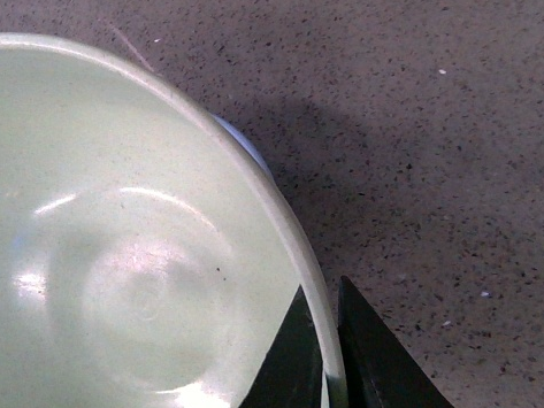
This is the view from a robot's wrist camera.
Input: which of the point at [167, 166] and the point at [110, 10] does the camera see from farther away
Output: The point at [110, 10].
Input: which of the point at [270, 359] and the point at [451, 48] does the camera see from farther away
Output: The point at [451, 48].
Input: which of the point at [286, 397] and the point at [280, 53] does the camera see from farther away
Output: The point at [280, 53].
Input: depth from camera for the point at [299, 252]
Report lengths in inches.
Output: 3.1 inches.
